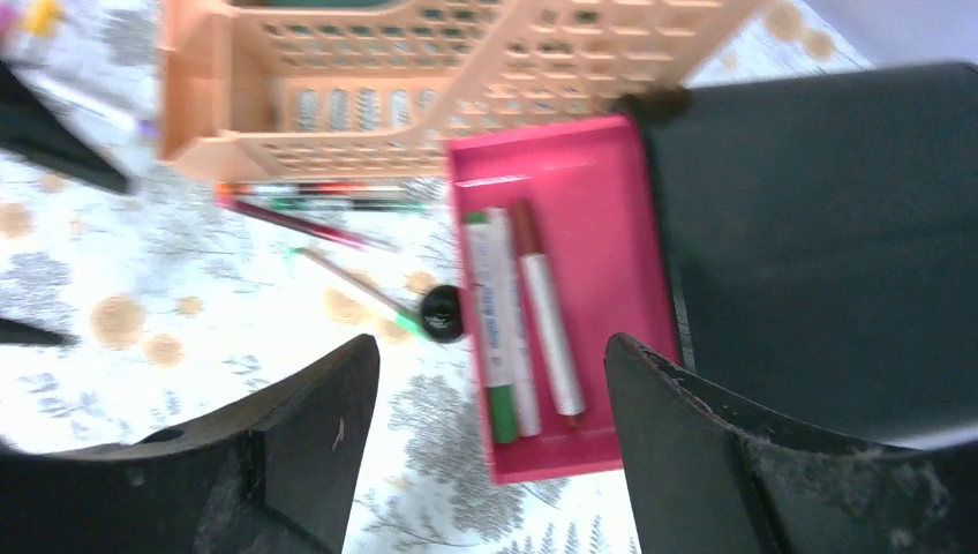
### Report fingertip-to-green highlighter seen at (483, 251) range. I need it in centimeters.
12.1

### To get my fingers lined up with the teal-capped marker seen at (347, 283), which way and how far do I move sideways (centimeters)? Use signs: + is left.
11.1

